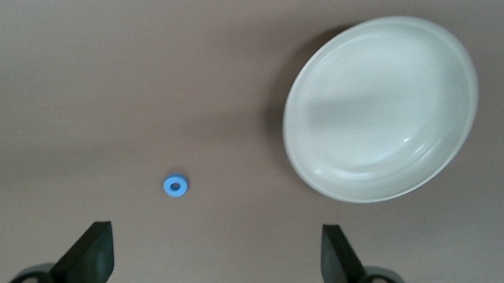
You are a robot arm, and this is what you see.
<question>With the gripper opened to 40 centimeters, will the plate fit between the fingers?</question>
<answer>yep</answer>
<question>How far away from the viewer does the plate sit? In centimeters, please. Leave out the unit.</question>
<answer>37.6</answer>
